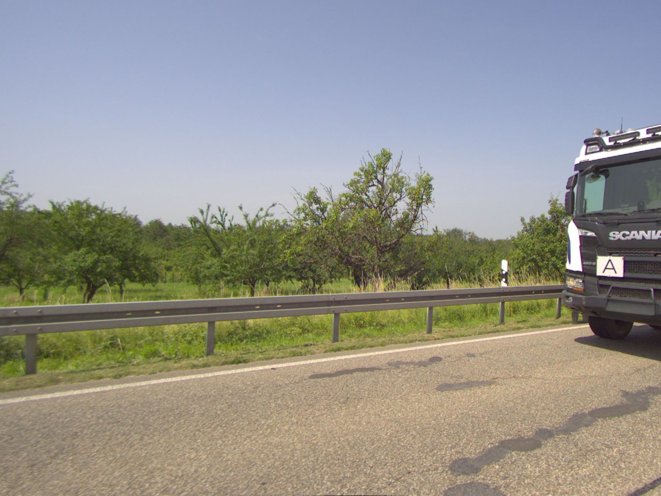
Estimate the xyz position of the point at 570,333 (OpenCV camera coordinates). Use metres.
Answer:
(4.36, 1.49, 7.08)

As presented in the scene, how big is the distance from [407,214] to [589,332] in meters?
6.45

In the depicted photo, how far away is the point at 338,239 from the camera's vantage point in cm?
1278

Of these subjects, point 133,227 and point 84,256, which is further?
point 133,227

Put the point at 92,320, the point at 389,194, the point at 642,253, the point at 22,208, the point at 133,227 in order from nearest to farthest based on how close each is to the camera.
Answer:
the point at 92,320 < the point at 642,253 < the point at 389,194 < the point at 22,208 < the point at 133,227

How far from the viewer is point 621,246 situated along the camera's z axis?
6.52 m

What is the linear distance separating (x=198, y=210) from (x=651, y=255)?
21205mm

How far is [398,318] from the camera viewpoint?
30.1ft

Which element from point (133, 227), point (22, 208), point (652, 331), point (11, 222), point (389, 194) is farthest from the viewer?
point (133, 227)

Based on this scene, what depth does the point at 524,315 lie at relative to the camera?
9.30m

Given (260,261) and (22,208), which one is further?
(260,261)

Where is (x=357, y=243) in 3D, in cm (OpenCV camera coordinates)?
(86, -13, 1272)

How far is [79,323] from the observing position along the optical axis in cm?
508

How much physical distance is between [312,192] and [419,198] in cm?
339

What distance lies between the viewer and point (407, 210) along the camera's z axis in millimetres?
12419

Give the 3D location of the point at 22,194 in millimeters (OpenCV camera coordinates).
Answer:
(-13118, -2184, 18420)

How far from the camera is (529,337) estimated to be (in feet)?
22.0

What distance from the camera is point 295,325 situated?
811 cm

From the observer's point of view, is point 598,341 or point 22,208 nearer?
point 598,341

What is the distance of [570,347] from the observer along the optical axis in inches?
239

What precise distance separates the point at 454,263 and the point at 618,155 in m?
26.4

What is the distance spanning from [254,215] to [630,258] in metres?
19.1

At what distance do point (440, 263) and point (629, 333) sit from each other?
24.4 m
